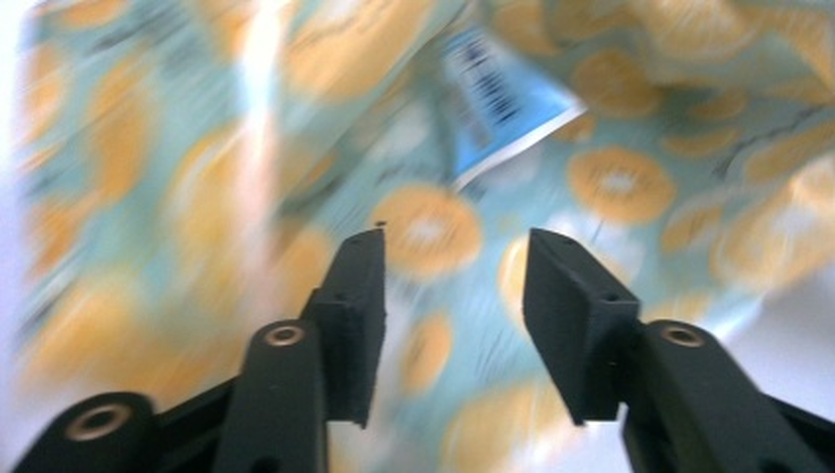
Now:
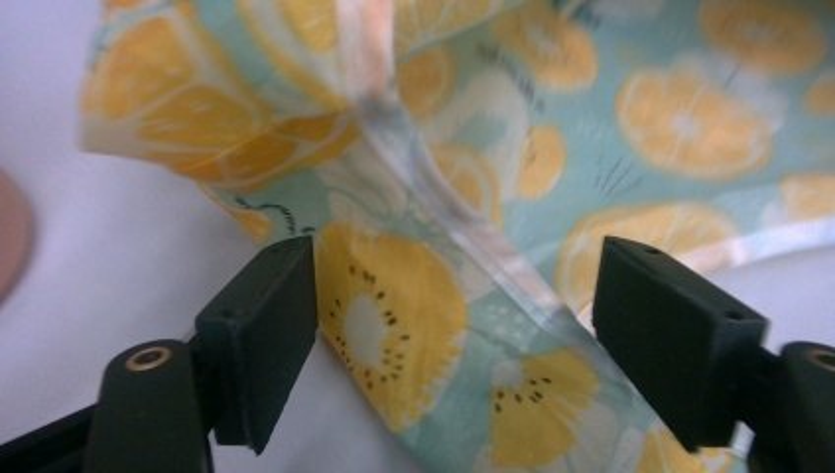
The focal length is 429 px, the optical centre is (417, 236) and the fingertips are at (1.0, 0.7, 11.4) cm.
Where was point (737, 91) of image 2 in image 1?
[602, 245]
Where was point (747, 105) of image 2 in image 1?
[612, 257]
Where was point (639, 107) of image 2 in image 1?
[518, 273]
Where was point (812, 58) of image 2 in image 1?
[665, 200]
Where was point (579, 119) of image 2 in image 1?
[468, 295]
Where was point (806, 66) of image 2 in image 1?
[660, 209]
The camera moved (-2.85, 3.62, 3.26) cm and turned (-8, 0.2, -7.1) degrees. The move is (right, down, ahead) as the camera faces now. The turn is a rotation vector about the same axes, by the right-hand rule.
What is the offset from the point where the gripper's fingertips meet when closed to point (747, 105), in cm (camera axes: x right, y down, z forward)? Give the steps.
In image 1: (612, 257)
Lens distortion: small
With the camera's turn undone = (612, 257) rotated by (8, -0.2, 7.1) degrees = (610, 221)
Shift in x = 610 − 747 = -137 px
Pixels from centre = 610 − 417 = 193 px
Depth = (focal length × move right − pixels from centre × move ahead) / shift = (429 × (-2.85) − 193 × 3.26) / (-137) = (-1222.65 − 629.18) / (-137) = -1851.83 / (-137) = 13.5 cm
Right of the camera = (x − centre x) × depth / focal length = (747 − 417) × 13.5 / 429 = 10.4 cm
Down from the camera = (y − centre y) × depth / focal length = (105 − 236) × 13.5 / 429 = -4.1 cm
From the fingertips = (right, down, depth) − fingertips = (10.4, -4.1, 13.5) − (1.0, 0.7, 11.4) = (9.4, -4.8, 2.1) cm
Between the fingers? no
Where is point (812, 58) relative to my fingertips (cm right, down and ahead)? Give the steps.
In image 1: (665, 200)
Lens distortion: small
With the camera's turn undone = (665, 200) rotated by (8, -0.2, 7.1) degrees = (673, 171)
Shift in x = 673 − 812 = -139 px
Pixels from centre = 673 − 417 = 256 px
Depth = (focal length × move right − pixels from centre × move ahead) / shift = (429 × (-2.85) − 256 × 3.26) / (-139) = (-1222.65 − 834.56) / (-139) = -2057.21 / (-139) = 14.8 cm
Right of the camera = (x − centre x) × depth / focal length = (812 − 417) × 14.8 / 429 = 13.6 cm
Down from the camera = (y − centre y) × depth / focal length = (58 − 236) × 14.8 / 429 = -6.1 cm
From the fingertips = (right, down, depth) − fingertips = (13.6, -6.1, 14.8) − (1.0, 0.7, 11.4) = (12.6, -6.8, 3.4) cm
Between the fingers? no
